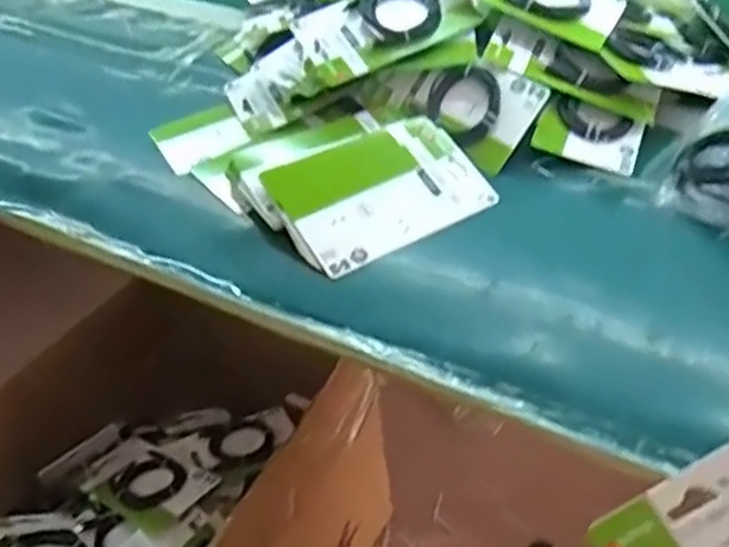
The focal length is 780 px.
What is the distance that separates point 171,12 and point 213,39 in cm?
12.7

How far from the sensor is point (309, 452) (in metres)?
0.92

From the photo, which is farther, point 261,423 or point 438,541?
point 438,541

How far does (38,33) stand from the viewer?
3.784 ft

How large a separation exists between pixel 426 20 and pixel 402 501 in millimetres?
821

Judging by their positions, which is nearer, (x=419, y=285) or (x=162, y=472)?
(x=419, y=285)

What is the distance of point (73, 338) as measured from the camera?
997mm

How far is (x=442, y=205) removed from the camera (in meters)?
0.73

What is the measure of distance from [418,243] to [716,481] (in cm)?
39.8

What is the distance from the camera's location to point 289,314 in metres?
0.65

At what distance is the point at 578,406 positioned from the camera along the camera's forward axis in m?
0.55

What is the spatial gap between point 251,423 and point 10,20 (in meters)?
0.67

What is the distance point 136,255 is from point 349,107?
286 mm

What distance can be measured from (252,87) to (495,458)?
2.641ft

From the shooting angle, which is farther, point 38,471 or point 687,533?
point 38,471

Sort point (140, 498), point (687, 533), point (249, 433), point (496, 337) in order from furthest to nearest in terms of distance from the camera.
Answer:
point (249, 433), point (140, 498), point (496, 337), point (687, 533)

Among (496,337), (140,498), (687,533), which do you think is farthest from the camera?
(140,498)

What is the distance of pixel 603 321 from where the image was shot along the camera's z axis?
2.013 feet

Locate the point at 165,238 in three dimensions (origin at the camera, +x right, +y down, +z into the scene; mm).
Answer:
(-191, -34, 759)

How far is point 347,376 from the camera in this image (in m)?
0.94

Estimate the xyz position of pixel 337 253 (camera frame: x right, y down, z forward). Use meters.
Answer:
(-0.024, -0.017, 0.691)

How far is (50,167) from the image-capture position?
0.85 meters

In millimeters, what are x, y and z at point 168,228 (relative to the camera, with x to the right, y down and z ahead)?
(-187, -43, 754)
